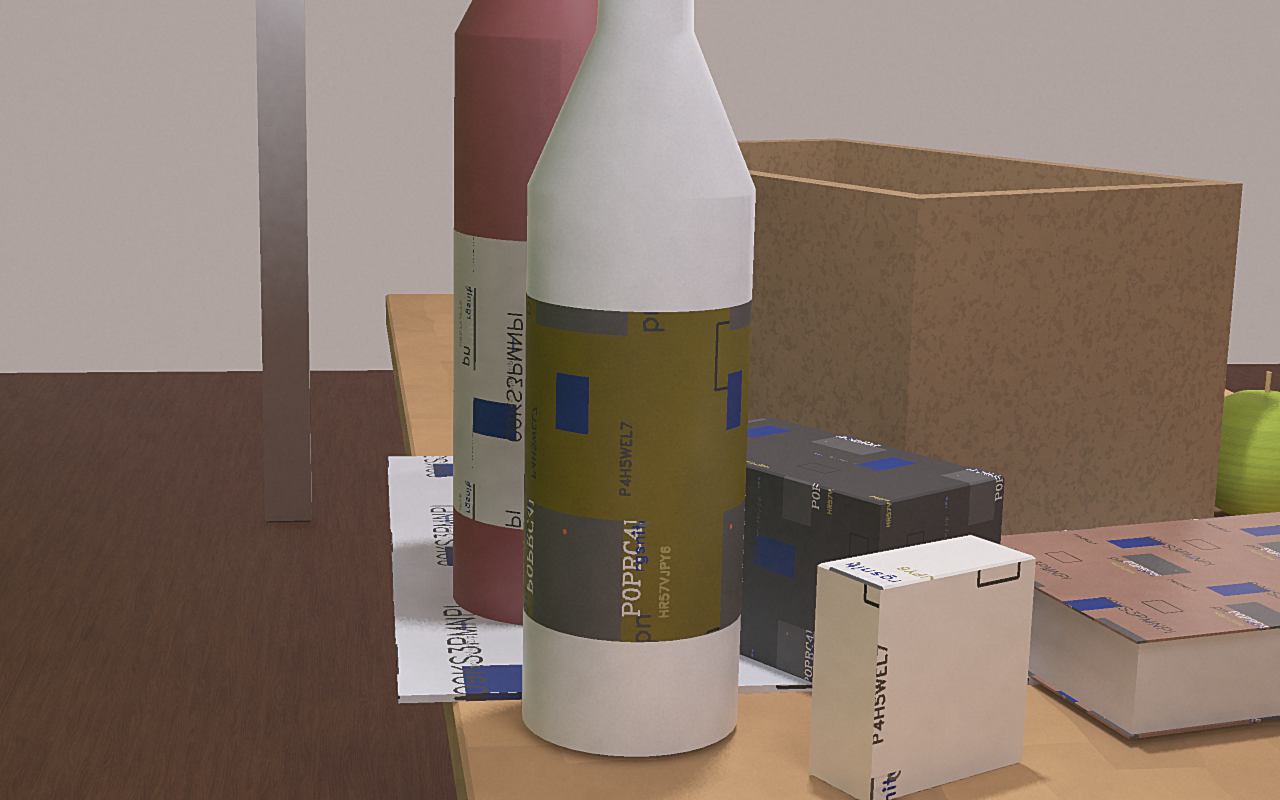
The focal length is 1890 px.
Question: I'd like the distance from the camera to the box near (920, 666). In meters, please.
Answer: 0.604

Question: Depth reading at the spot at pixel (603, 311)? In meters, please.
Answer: 0.603

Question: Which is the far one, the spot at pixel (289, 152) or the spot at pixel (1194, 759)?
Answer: spot at pixel (289, 152)

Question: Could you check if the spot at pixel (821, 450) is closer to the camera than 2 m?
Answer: Yes

